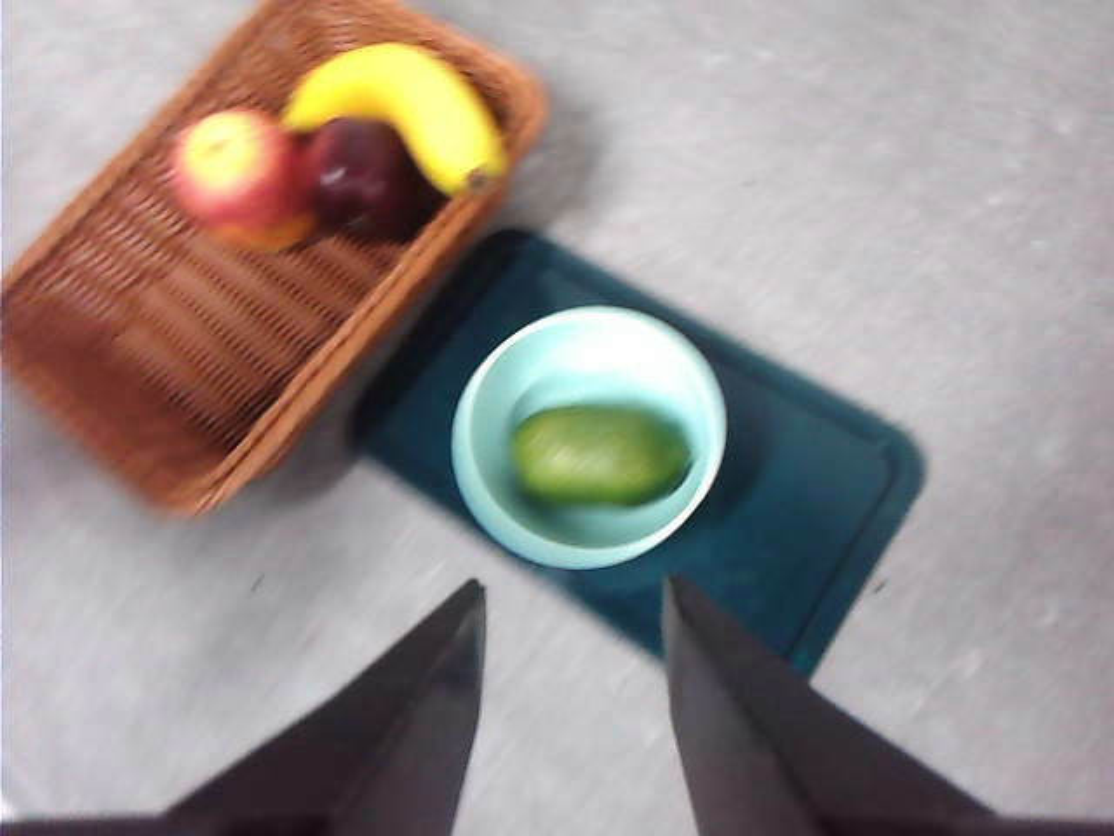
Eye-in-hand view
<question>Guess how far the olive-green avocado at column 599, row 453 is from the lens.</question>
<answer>35.2cm</answer>
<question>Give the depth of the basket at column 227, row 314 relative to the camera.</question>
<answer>45.2cm</answer>
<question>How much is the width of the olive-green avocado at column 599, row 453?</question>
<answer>4.6cm</answer>
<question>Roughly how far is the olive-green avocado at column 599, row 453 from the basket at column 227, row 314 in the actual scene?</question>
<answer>24.5cm</answer>
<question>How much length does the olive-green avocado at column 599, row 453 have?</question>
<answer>8.4cm</answer>
